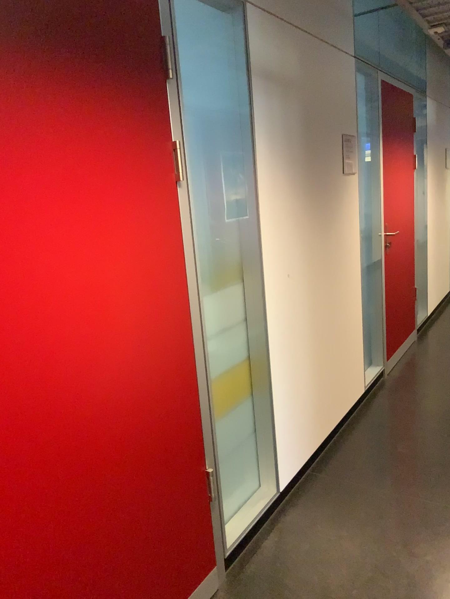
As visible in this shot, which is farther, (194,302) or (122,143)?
(194,302)

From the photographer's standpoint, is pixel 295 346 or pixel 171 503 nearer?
pixel 171 503

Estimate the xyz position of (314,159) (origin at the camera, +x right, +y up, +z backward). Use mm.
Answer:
(451, 672, -2498)

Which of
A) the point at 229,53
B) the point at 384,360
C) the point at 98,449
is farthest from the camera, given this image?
the point at 384,360

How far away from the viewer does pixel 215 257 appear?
6.70 feet

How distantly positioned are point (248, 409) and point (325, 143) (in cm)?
144

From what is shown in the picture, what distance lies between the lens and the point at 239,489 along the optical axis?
7.18 ft

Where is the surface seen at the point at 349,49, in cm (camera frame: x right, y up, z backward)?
(72, 140, -285)

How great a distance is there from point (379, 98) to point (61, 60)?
2791 millimetres

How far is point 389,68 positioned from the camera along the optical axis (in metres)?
3.58

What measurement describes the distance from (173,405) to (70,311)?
1.76ft

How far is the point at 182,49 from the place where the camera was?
1.70 metres

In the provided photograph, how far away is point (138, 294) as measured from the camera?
57.5 inches

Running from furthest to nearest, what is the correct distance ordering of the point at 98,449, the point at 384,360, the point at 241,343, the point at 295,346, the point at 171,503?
the point at 384,360 > the point at 295,346 > the point at 241,343 > the point at 171,503 > the point at 98,449

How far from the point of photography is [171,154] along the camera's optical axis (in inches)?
61.0

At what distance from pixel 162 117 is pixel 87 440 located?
959 mm

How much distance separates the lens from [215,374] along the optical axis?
2018 millimetres

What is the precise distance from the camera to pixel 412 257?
437 centimetres

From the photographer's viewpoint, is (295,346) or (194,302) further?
(295,346)

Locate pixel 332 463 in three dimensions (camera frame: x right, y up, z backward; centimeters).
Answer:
(57, -90, -263)

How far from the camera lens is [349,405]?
121 inches

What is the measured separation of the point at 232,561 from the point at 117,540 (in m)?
0.77

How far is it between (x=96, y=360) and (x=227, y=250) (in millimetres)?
923
